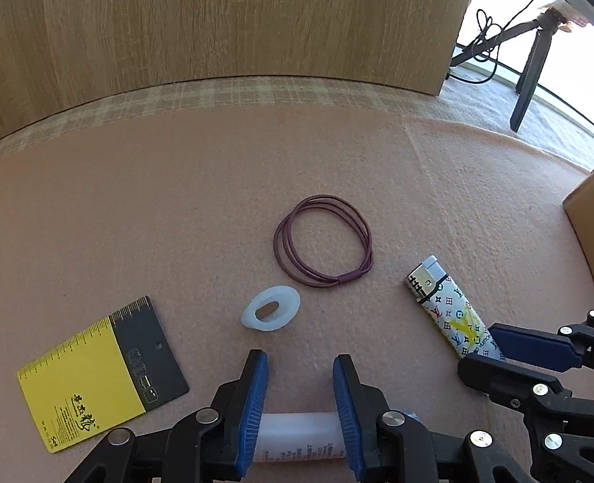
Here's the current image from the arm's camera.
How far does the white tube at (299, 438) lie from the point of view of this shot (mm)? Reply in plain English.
In camera coordinates, the white tube at (299, 438) has a depth of 94 mm.

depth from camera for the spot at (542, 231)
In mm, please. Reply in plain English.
The z-distance from the camera to the spot at (542, 231) is 192 mm.

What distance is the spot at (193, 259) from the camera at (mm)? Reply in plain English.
The depth of the spot at (193, 259) is 143 mm.

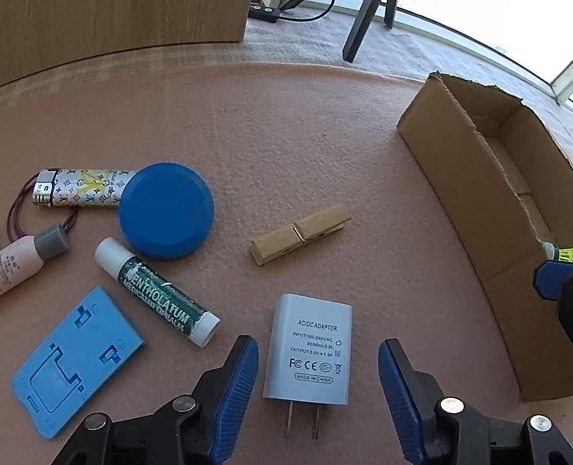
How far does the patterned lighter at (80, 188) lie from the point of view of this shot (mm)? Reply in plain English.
In camera coordinates, the patterned lighter at (80, 188) has a depth of 146 mm.

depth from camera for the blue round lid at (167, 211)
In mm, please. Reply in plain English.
The z-distance from the camera to the blue round lid at (167, 211) is 146 mm.

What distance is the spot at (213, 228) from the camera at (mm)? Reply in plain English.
The depth of the spot at (213, 228) is 166 mm.

